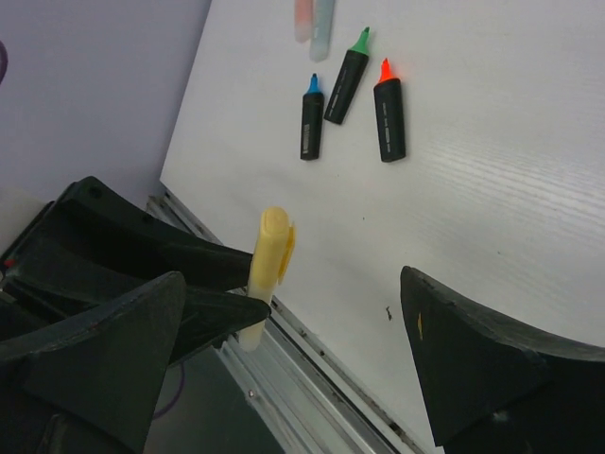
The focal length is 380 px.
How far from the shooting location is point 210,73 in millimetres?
625

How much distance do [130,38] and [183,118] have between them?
0.494ft

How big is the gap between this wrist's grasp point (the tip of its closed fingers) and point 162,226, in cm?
11.4

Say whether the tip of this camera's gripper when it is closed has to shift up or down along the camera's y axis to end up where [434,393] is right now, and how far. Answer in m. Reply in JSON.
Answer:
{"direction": "down", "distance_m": 0.030}

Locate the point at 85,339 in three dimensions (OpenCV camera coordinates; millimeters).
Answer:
(-49, 24, 82)

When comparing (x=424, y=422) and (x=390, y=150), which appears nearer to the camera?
(x=424, y=422)

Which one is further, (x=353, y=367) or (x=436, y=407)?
(x=353, y=367)

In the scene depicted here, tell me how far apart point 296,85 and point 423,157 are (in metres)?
0.209

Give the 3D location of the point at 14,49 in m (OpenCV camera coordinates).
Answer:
(-0.425, -0.264, 0.542)

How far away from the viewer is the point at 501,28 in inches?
11.20

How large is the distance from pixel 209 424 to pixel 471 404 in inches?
20.21

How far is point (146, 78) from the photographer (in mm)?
661

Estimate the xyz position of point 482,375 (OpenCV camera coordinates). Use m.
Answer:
(0.038, 0.031, 0.080)

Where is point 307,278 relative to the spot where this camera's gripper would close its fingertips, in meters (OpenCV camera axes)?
(0.009, 0.034, 0.258)

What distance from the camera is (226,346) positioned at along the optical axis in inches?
19.83

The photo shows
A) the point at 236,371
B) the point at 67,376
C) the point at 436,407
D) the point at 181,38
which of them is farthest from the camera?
the point at 181,38

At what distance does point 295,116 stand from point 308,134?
5.3cm

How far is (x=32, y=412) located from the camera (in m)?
0.067

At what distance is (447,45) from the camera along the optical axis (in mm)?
316

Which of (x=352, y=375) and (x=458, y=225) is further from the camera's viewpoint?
(x=352, y=375)

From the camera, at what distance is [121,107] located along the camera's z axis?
65.8 cm

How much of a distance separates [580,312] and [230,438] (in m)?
0.423

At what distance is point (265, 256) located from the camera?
18.7cm

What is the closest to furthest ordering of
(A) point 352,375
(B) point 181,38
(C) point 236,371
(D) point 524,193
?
(D) point 524,193
(A) point 352,375
(C) point 236,371
(B) point 181,38

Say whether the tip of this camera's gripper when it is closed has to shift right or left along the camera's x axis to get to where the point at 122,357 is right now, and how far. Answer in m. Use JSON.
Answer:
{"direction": "left", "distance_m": 0.043}

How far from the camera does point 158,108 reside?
69.6 centimetres

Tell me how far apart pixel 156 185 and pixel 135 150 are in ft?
0.267
